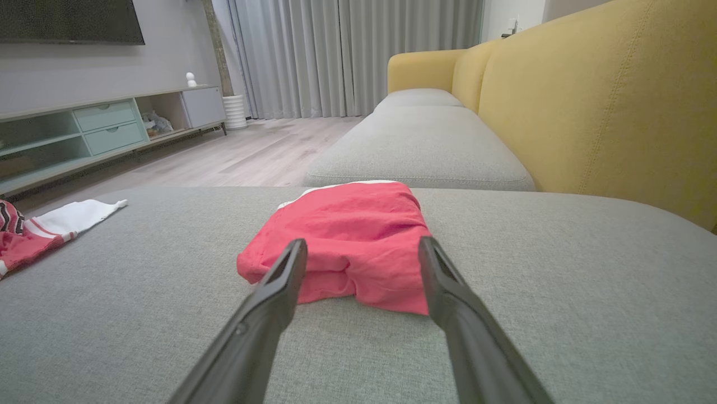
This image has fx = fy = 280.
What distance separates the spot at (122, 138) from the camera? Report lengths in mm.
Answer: 1894
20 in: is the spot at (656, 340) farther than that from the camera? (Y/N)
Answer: N
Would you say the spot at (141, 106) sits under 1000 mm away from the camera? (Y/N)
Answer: N
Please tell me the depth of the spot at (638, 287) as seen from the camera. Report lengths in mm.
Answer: 237
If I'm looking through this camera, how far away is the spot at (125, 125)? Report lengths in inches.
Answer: 75
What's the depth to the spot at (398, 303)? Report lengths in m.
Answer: 0.21
